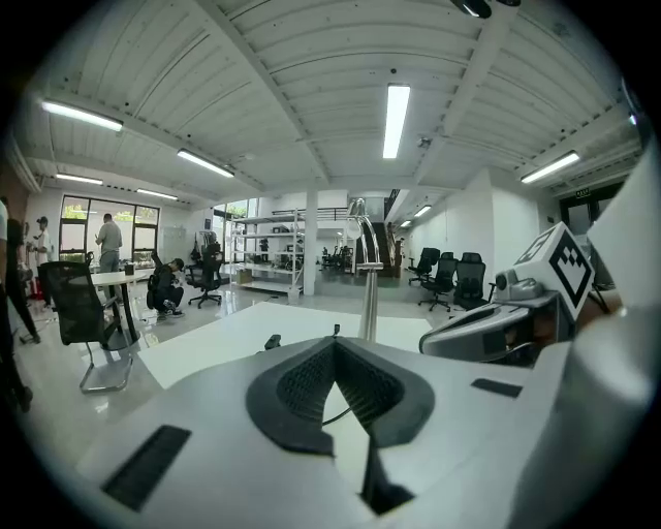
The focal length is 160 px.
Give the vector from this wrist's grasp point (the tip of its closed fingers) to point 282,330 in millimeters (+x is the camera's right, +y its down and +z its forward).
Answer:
(-177, 181, 392)

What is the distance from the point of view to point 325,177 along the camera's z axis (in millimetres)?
3071

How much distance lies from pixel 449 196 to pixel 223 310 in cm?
573.3

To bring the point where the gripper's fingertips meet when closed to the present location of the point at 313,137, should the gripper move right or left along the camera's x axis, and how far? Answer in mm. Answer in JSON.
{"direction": "left", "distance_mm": 255}

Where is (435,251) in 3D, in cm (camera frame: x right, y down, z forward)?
(280.5, -30.4, 372.8)

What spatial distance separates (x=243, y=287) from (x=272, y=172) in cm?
293.8

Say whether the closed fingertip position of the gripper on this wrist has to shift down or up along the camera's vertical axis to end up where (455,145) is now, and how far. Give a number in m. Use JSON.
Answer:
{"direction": "up", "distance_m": 1.907}

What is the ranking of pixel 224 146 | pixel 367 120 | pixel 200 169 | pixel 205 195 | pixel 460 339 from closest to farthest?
1. pixel 460 339
2. pixel 367 120
3. pixel 224 146
4. pixel 200 169
5. pixel 205 195

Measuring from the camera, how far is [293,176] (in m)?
3.312

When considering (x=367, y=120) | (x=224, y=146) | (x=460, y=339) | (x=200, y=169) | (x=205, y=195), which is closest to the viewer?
(x=460, y=339)

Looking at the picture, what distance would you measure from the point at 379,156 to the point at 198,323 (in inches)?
156.34

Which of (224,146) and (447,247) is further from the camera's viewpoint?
(447,247)

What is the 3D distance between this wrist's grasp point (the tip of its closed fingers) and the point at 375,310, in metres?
0.231

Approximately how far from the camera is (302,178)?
3.436 meters

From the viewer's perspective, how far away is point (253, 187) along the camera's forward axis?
343.1 cm

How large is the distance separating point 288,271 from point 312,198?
1.777 m

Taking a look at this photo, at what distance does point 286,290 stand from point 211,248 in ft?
5.431

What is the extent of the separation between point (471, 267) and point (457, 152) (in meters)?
1.918

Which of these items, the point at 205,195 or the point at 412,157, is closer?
the point at 412,157

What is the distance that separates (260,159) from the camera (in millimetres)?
2563

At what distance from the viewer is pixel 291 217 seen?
335.5cm

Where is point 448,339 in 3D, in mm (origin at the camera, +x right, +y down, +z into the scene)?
(103, 67, 109)

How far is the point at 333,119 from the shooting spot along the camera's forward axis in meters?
1.646

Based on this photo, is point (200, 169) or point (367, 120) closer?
point (367, 120)

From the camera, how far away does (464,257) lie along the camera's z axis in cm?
198.0

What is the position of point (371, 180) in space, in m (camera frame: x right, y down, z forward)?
(0.901, -1.859, 3.195)

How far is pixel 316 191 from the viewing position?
3.486 m
